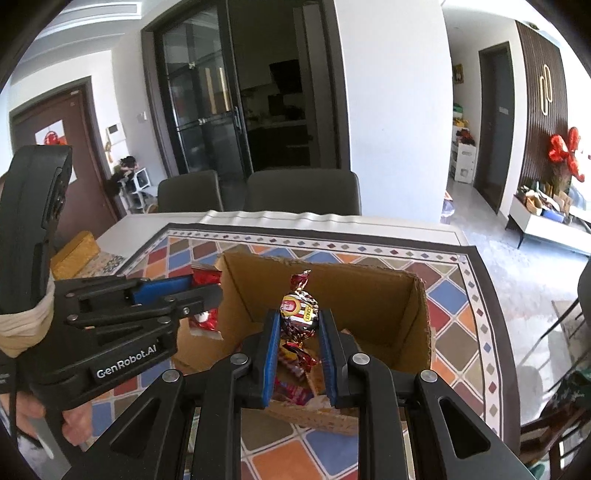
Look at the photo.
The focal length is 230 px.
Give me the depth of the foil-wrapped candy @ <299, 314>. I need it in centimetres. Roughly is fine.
12
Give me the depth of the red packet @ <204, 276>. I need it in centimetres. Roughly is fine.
16
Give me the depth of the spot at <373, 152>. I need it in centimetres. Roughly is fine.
114
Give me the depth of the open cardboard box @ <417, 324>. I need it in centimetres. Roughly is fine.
19
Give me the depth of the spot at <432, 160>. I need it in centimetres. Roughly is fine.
105
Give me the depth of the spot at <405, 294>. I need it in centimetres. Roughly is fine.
22
